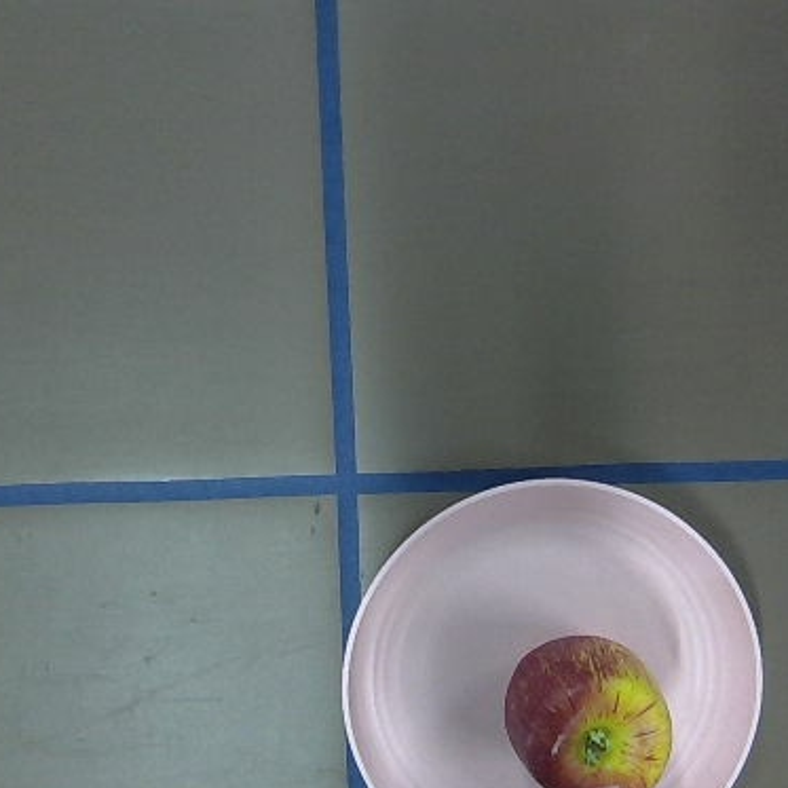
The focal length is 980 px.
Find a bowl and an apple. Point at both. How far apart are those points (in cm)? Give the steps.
Bowl: at (524, 565), depth ≈ 47.1 cm
Apple: at (586, 708), depth ≈ 41.4 cm
Difference in the image plane ≈ 6.1 cm
Depth difference = 47.1 - 41.4 = 5.7 cm
Distance = √(difference in the image plane² + depth difference²) = √(6.1² + 5.7²) = 8.3 cm
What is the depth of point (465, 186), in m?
0.454
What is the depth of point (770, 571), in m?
0.481
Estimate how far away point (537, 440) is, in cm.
47.0
